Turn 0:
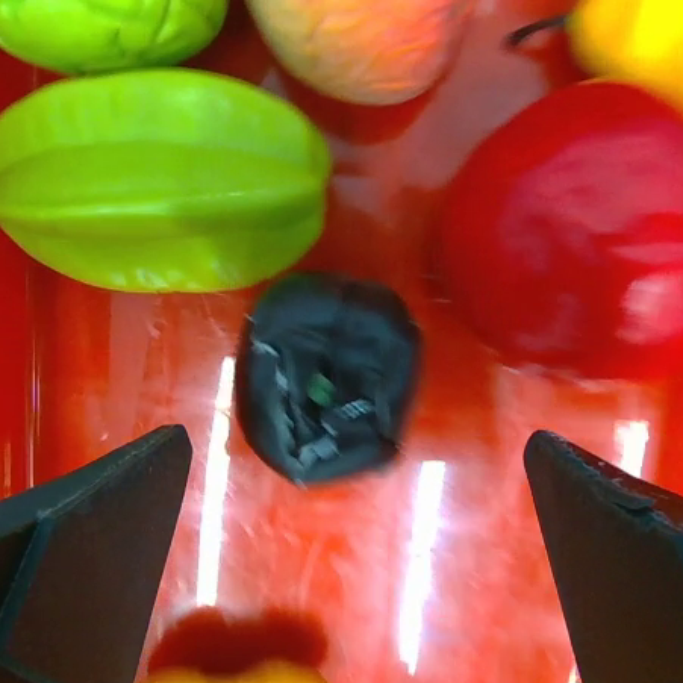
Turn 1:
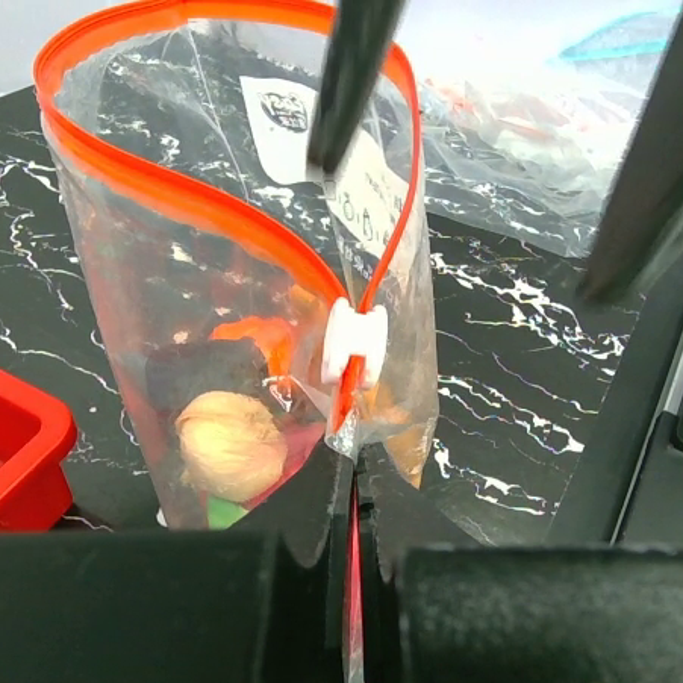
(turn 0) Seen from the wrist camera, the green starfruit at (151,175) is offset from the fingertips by 5.1 centimetres to the left.
